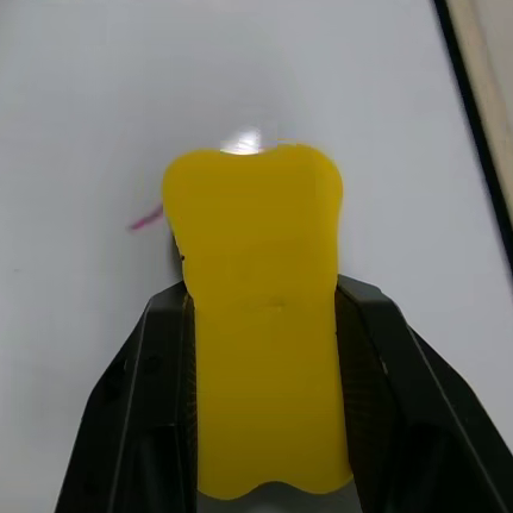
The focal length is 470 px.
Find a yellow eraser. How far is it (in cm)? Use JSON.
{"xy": [252, 218], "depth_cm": 9.0}
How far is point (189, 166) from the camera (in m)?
0.093
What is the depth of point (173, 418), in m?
0.062
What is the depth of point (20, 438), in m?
0.100
